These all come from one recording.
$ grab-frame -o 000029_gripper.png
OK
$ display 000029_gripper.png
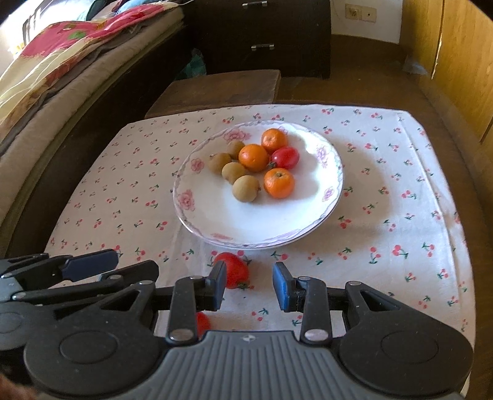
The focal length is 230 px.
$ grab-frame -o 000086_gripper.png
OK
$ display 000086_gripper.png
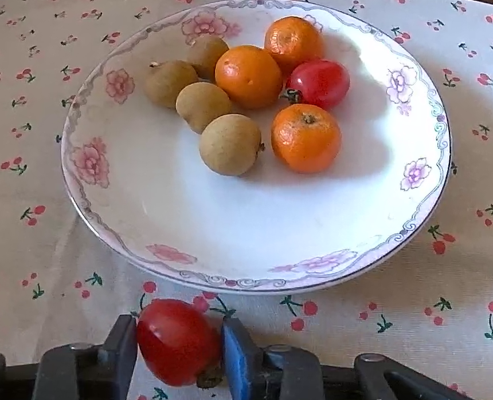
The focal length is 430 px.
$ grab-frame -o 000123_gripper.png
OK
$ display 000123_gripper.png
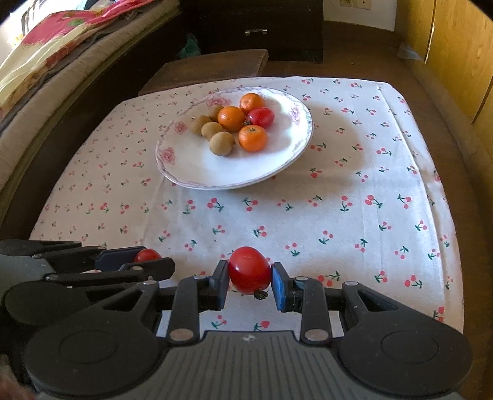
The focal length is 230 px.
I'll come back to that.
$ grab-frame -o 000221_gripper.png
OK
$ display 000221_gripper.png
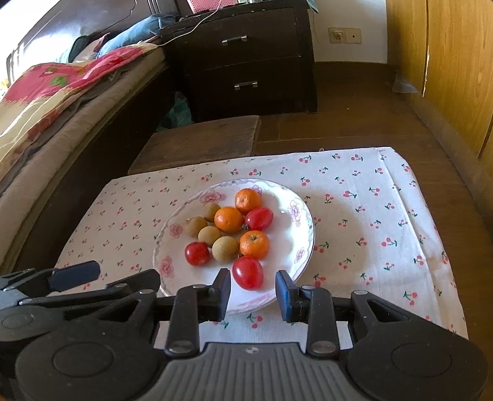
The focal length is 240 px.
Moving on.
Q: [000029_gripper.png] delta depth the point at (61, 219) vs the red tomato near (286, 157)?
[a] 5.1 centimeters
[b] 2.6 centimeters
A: [a] 5.1 centimeters
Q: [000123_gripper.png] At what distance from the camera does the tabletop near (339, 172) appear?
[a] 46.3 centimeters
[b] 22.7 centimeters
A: [b] 22.7 centimeters
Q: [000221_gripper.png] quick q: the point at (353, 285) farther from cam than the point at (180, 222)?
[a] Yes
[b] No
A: [b] No
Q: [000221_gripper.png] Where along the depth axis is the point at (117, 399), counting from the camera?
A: 3.1 centimeters
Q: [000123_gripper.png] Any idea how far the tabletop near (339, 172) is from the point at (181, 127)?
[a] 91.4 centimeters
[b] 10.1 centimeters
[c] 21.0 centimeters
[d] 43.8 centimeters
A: [c] 21.0 centimeters
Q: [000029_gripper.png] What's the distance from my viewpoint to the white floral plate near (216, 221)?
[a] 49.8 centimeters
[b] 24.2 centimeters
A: [b] 24.2 centimeters
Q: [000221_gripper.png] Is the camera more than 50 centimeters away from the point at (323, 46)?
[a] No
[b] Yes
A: [b] Yes
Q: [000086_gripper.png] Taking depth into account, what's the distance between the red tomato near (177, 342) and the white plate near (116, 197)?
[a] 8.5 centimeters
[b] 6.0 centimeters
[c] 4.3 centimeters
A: [a] 8.5 centimeters
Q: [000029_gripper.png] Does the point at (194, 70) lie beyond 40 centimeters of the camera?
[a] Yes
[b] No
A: [a] Yes
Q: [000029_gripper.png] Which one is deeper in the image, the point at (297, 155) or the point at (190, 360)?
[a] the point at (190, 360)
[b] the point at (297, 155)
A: [b] the point at (297, 155)
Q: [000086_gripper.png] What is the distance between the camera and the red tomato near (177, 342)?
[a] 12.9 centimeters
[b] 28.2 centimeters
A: [a] 12.9 centimeters
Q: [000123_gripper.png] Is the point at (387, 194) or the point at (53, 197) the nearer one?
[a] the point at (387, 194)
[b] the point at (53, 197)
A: [a] the point at (387, 194)
